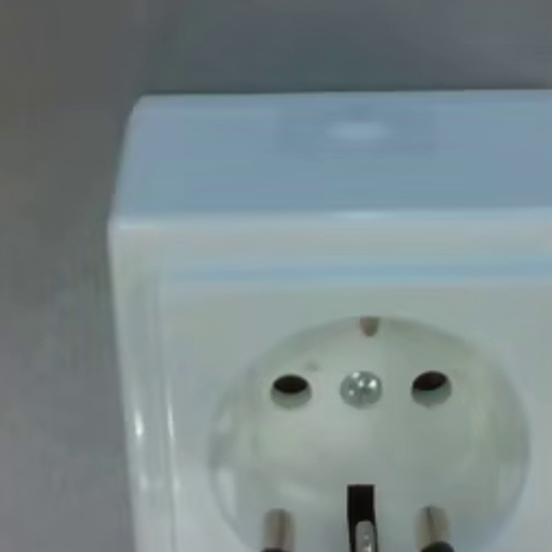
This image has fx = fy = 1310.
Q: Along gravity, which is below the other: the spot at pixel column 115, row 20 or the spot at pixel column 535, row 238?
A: the spot at pixel column 115, row 20
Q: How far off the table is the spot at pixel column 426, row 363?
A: 3.5 cm
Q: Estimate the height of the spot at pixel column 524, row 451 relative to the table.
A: 4.9 cm
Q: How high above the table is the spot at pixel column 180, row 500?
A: 5.1 cm
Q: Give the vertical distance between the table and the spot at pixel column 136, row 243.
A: 4.8 cm
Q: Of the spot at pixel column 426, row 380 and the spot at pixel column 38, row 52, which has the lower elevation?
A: the spot at pixel column 38, row 52
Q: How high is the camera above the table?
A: 19.0 cm
